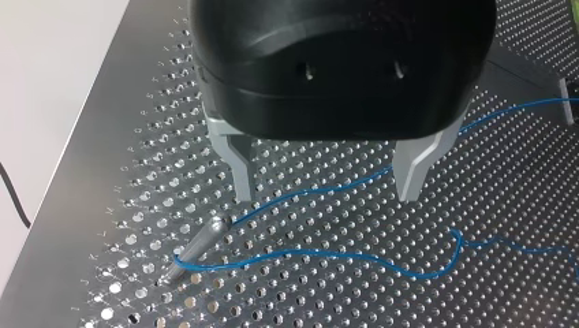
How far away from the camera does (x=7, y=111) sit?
1.131ft

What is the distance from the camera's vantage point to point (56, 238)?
1.069ft

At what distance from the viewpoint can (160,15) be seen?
44.2cm

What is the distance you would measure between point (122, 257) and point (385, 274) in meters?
0.262

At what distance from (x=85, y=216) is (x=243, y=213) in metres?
0.137

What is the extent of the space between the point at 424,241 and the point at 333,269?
12.8cm

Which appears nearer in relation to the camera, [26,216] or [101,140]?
[26,216]

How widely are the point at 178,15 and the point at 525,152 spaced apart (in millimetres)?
523

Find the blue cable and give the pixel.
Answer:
[321, 253]

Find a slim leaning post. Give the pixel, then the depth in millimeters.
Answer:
[198,245], 255 millimeters

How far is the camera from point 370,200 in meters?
0.470

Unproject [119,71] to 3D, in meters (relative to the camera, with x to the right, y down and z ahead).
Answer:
(-0.167, -0.101, 0.399)

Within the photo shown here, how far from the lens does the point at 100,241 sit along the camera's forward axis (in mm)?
338

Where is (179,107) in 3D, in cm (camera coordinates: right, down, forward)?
(-11.4, -6.9, 41.2)

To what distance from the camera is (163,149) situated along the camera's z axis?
39.0 centimetres

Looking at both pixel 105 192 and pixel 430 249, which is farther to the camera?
pixel 430 249

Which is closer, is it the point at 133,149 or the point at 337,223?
the point at 133,149

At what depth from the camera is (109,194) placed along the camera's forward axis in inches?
13.96

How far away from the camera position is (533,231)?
0.570 m
